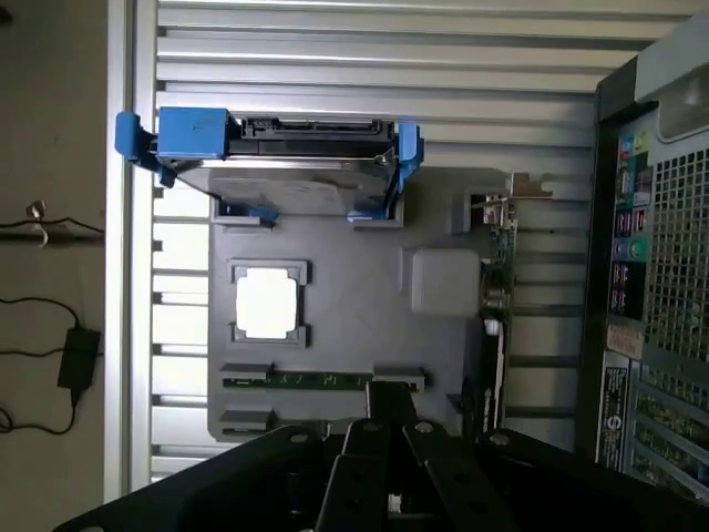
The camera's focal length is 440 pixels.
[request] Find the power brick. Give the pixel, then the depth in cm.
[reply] (78, 354), 120.4 cm
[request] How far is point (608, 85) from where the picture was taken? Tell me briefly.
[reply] Close to 29.7 cm.
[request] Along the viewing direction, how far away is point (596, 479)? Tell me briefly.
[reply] Approximately 8.7 cm.
